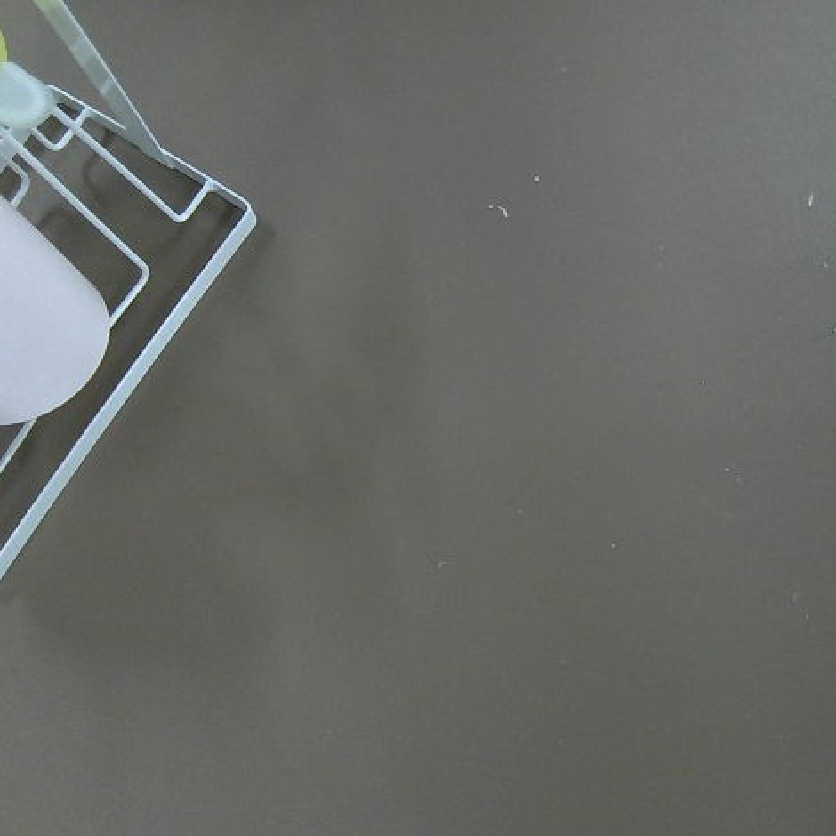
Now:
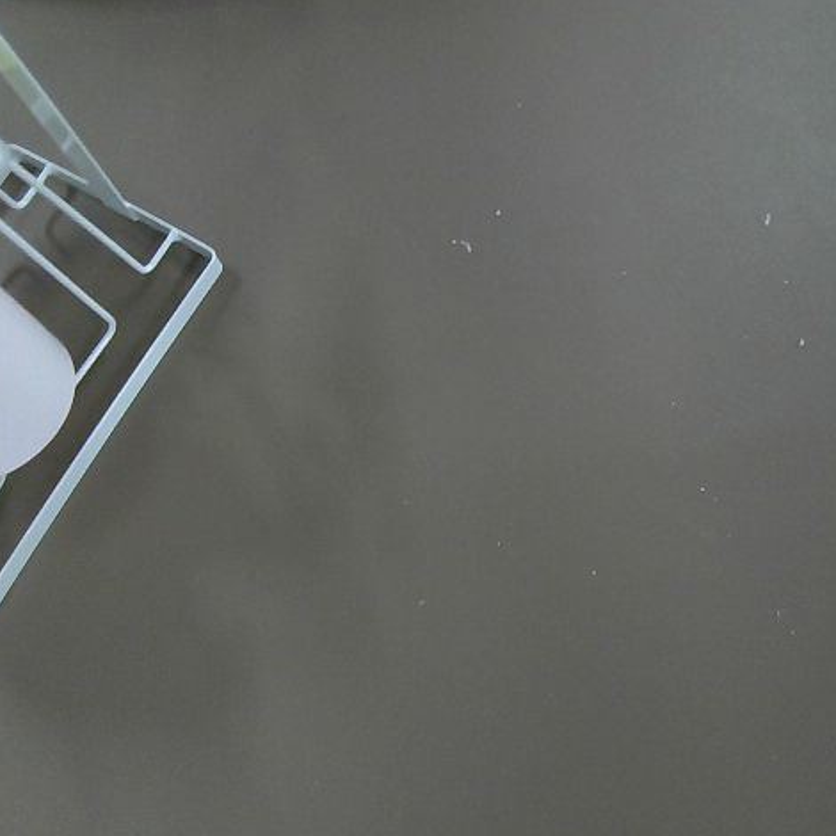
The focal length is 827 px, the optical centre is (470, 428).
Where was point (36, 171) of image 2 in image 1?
[74, 114]
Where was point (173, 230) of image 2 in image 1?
[209, 180]
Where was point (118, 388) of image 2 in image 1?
[149, 336]
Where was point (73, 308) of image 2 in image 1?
[107, 252]
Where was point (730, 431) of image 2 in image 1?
[756, 412]
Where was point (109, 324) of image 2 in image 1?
[142, 271]
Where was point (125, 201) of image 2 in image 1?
[161, 148]
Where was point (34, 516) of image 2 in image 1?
[63, 458]
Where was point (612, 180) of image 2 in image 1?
[654, 150]
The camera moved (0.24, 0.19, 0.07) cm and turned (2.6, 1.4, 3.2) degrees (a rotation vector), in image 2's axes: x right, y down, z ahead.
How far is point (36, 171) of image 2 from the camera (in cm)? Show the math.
Match in image 1: (74, 114)
Lens distortion: small
With the camera's turn undone = (74, 114) rotated by (-2.6, -1.4, -3.2) degrees = (39, 176)
Shift in y = 176 - 171 = 5 px, too small to triangulate
Depth: about 43.6 cm
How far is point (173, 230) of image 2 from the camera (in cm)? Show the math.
Match in image 1: (209, 180)
Lens distortion: small
With the camera's turn undone = (209, 180) rotated by (-2.6, -1.4, -3.2) degrees = (178, 234)
Shift in x = 178 - 173 = 5 px, too small to triangulate
Depth: about 42.0 cm
